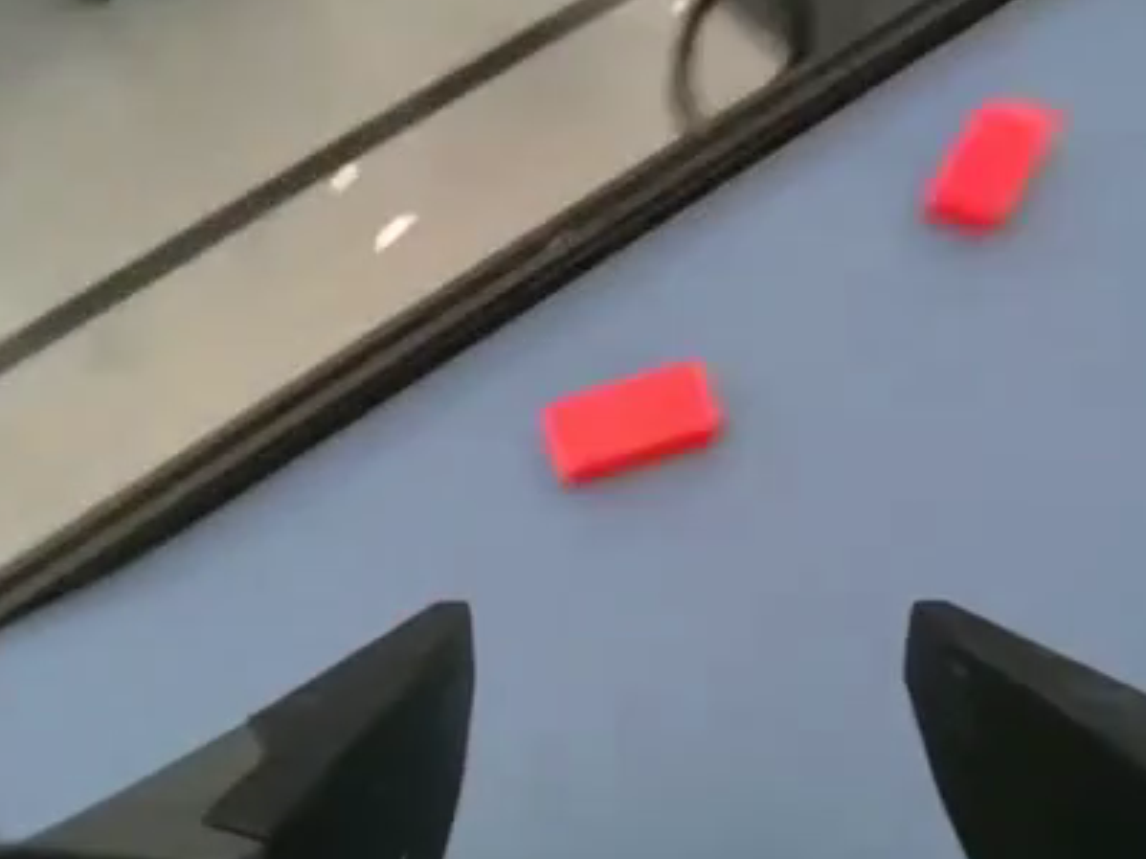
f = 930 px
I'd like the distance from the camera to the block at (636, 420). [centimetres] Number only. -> 35.7
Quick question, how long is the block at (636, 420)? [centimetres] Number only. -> 6.6
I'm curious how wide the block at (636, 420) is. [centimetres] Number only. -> 3.5
